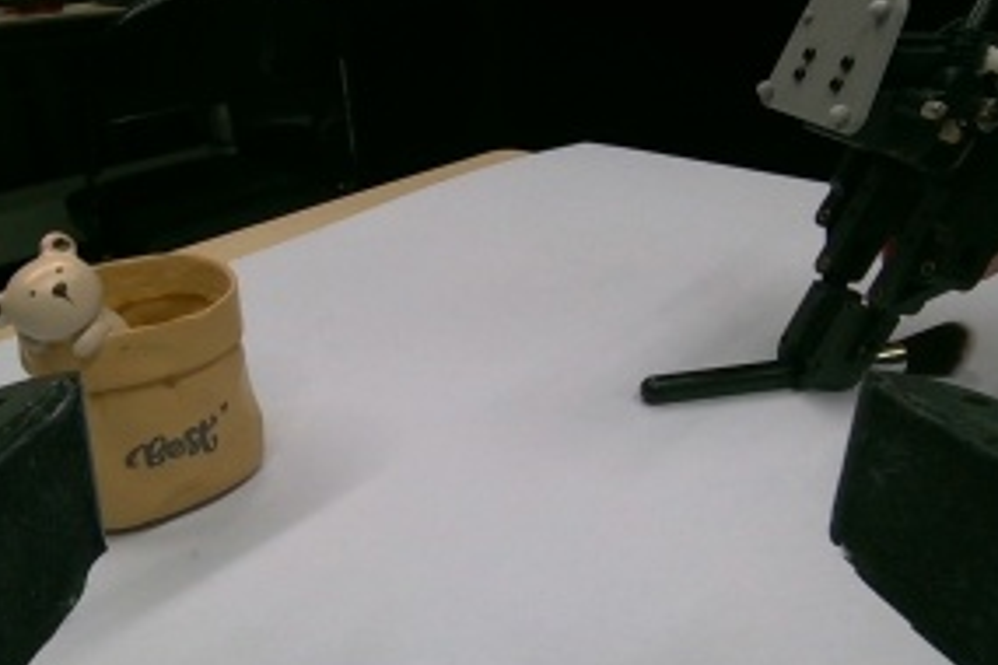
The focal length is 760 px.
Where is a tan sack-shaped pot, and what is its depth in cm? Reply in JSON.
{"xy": [173, 404], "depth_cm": 25.6}
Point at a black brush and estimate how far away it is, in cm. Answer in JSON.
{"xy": [929, 351], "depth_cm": 35.3}
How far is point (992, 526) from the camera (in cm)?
7.4
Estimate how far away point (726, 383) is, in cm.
32.9
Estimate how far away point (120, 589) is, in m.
0.252
